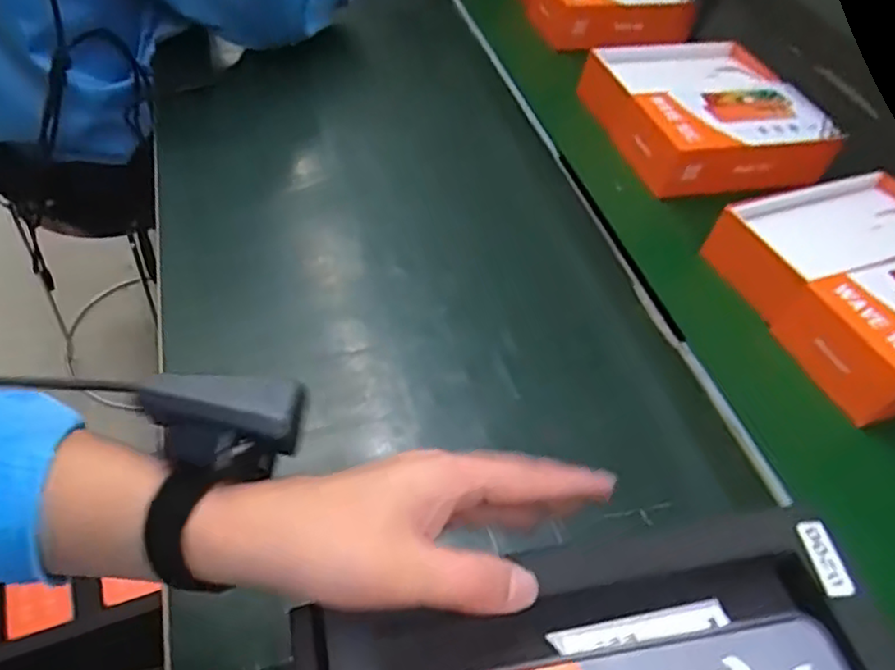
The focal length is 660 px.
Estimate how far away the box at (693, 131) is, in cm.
70.2
